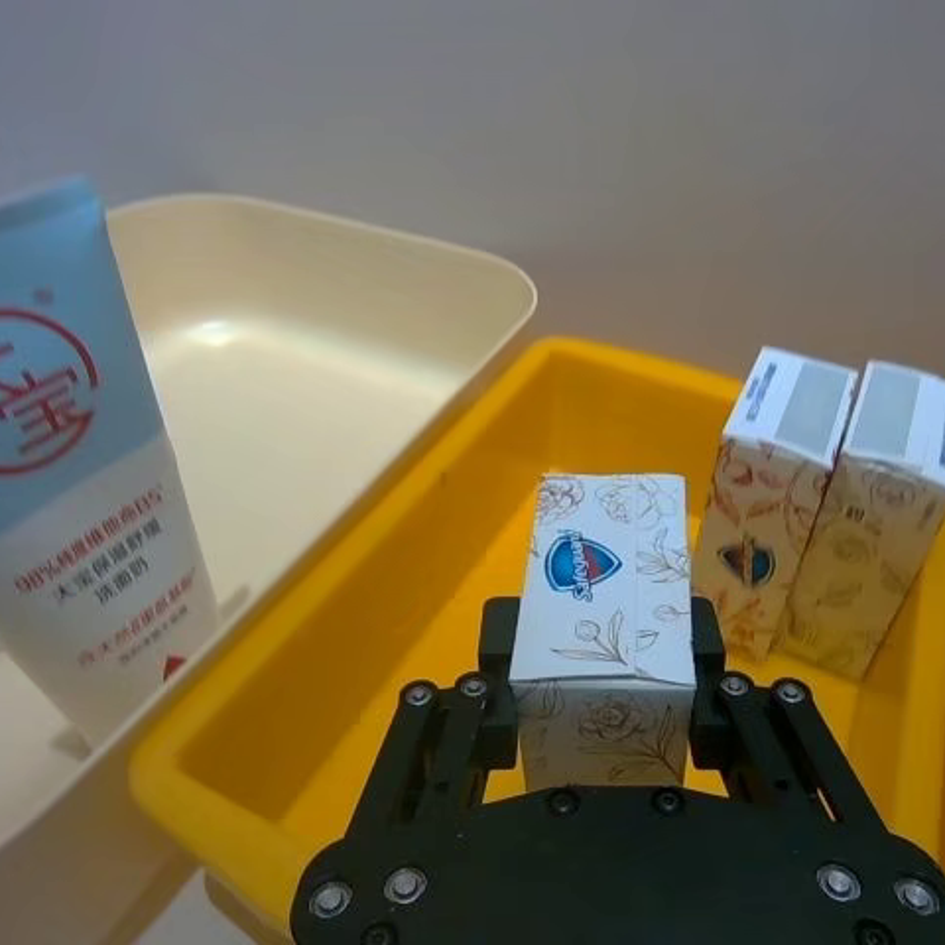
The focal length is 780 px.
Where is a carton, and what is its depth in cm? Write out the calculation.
Pixel: (603, 644)
Edges: (516, 634), (689, 625)
Size in the image = sqrt((689 - 516)^2 + (634 - 625)^2) = 173 px
True size ≈ 3.4 cm
Depth = focal length * true size / size in the image = 780 * 3.4 / 173 = 15.3 cm
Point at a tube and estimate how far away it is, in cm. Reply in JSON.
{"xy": [58, 526], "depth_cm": 18.9}
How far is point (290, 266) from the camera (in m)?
0.439
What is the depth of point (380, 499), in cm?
25.3
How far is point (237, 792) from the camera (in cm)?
21.1
